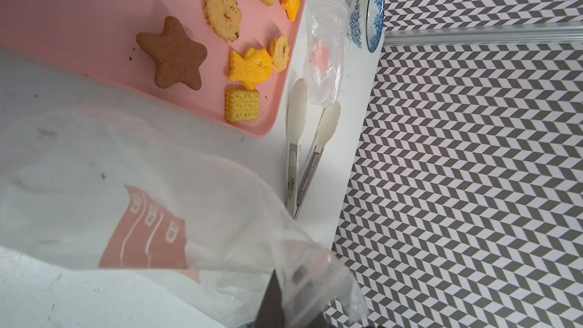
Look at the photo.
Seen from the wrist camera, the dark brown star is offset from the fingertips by 9 centimeters to the left.
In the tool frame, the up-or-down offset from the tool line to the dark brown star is 6 centimeters up.
